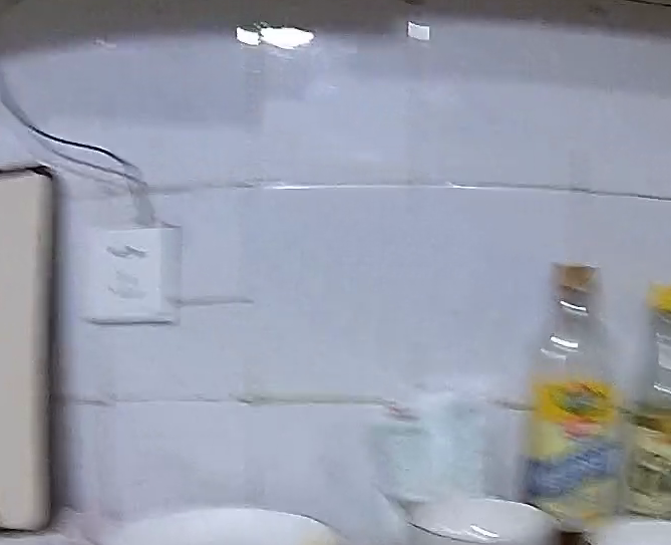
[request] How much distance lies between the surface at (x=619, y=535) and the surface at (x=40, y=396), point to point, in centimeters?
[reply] 54.7
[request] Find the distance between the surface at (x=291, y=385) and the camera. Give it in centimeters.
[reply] 71.1
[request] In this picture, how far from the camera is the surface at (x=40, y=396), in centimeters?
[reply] 69.0
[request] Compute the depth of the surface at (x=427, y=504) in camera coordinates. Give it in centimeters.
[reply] 60.5
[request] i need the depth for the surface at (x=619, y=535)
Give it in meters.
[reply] 0.542
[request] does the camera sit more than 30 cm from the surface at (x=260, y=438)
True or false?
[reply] True
